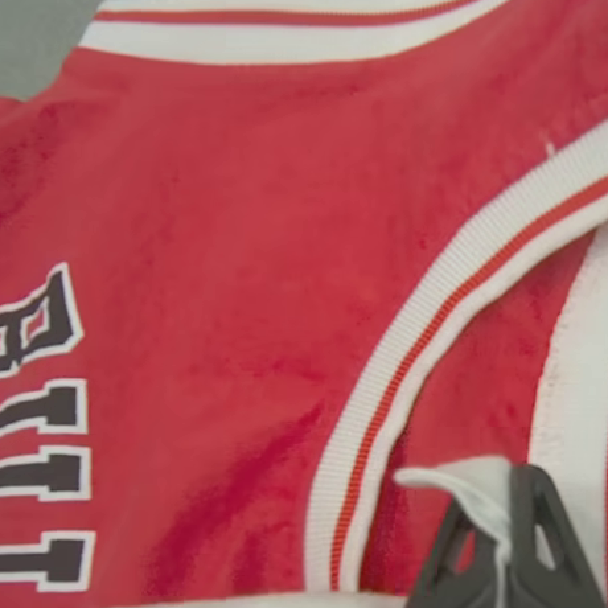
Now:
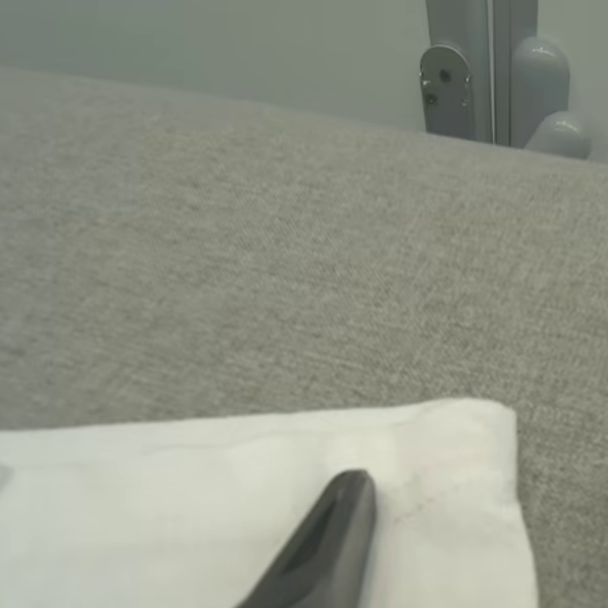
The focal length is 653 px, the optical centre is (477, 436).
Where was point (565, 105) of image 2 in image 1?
out of view
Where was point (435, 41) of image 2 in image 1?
out of view
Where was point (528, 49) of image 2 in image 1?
out of view
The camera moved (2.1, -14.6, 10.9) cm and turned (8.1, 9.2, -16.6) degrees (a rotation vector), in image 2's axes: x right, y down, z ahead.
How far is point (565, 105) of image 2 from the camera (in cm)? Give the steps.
Same point in image 1: out of view, so can't triangulate
Estimated depth ≈ 45.1 cm
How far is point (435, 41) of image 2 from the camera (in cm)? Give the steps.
Same point in image 1: out of view, so can't triangulate
Estimated depth ≈ 43.4 cm
